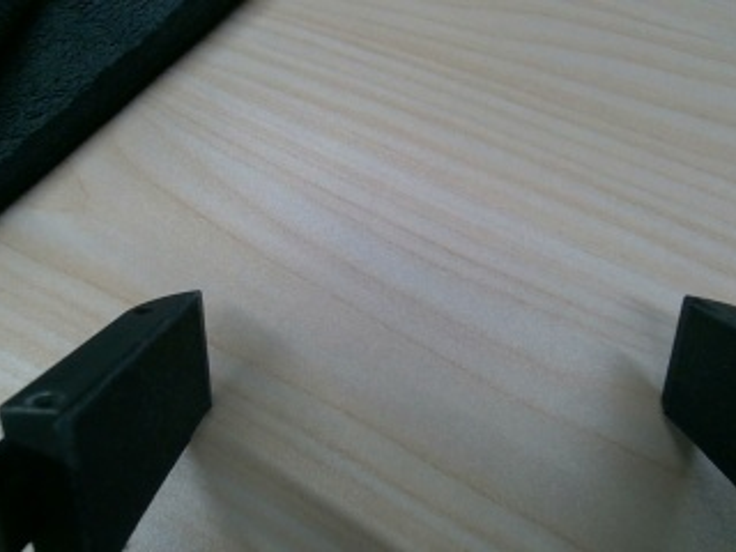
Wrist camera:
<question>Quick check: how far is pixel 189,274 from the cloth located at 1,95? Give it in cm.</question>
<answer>~7.6 cm</answer>
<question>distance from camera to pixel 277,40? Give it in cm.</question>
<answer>~15.0 cm</answer>
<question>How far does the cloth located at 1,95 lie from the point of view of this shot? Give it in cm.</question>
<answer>~13.4 cm</answer>
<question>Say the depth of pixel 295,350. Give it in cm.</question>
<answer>~10.6 cm</answer>
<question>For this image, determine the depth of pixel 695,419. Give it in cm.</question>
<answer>~7.8 cm</answer>
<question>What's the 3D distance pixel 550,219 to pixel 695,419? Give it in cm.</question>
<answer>~5.5 cm</answer>
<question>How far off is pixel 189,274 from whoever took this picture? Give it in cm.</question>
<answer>~11.4 cm</answer>
